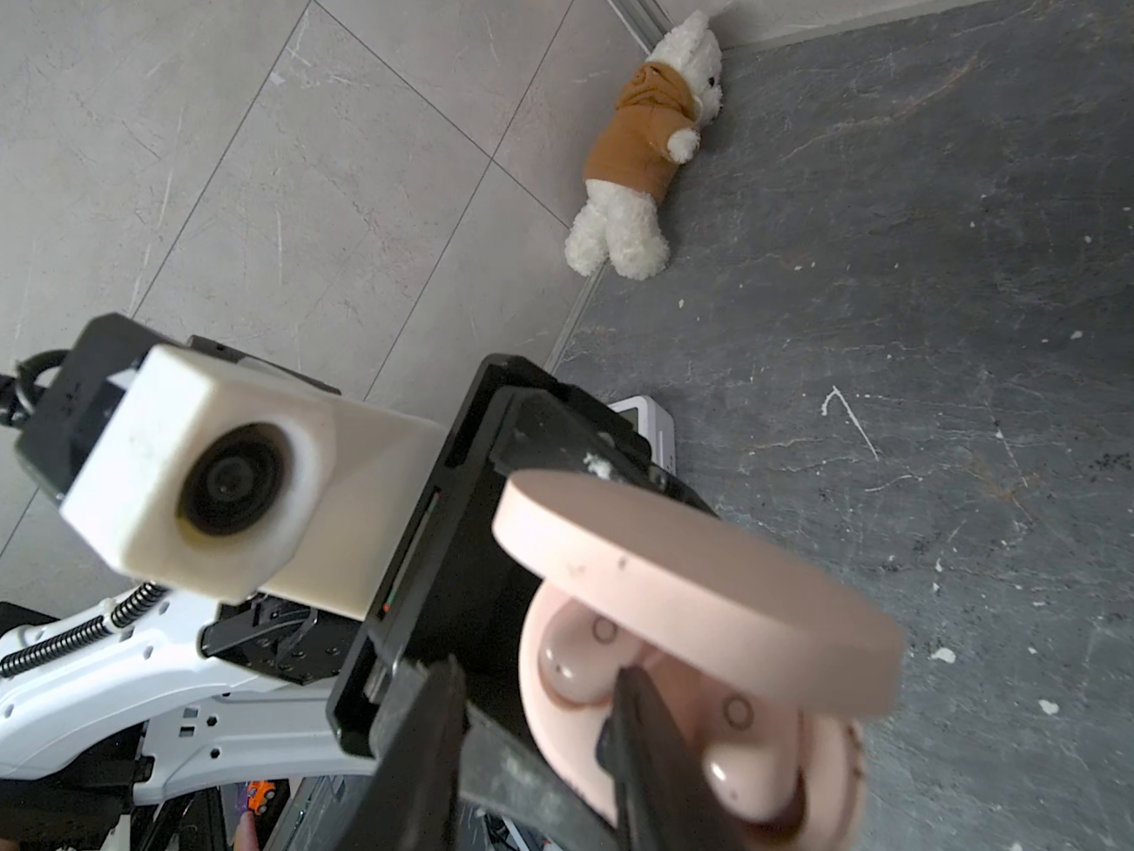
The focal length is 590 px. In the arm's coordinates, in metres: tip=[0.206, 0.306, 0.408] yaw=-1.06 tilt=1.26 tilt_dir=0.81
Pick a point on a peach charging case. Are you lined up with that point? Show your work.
Peach charging case: at (739, 615)
Where the gripper would land if lowered vertically: (577, 703)
Error right in the image ≈ 0.043 m
Error up in the image ≈ 0.000 m
Image right, in the arm's axes = (cos(yaw), sin(yaw)) = (cos(-1.06), sin(-1.06)) = (0.489, -0.872)
Image up, in the arm's axes = (-sin(yaw), cos(yaw)) = (0.872, 0.489)
Move = error right × image right + error up × image up = 0.043 × (0.489, -0.872) + 0.000 × (0.872, 0.489) = (0.021, -0.037) m
Goal = tip + move = (0.206, 0.306) + (0.021, -0.037) = (0.227, 0.269) m
Length of the move = √(0.021² + (-0.037)²) = 0.043 m
Lined up (within 0.02 m)? 0.043 ≥ 0.02, so no
